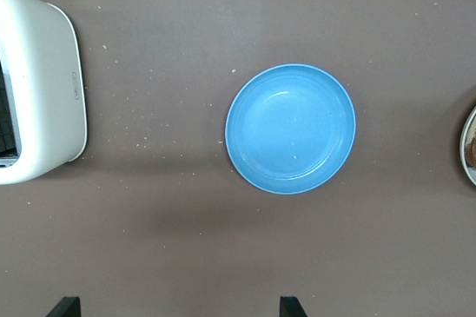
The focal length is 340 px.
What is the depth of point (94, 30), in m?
0.495
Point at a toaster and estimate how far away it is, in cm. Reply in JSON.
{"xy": [15, 42], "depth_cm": 35.0}
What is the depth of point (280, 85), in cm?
50.7
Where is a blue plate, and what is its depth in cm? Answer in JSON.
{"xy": [291, 120], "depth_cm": 52.4}
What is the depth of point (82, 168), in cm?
55.0
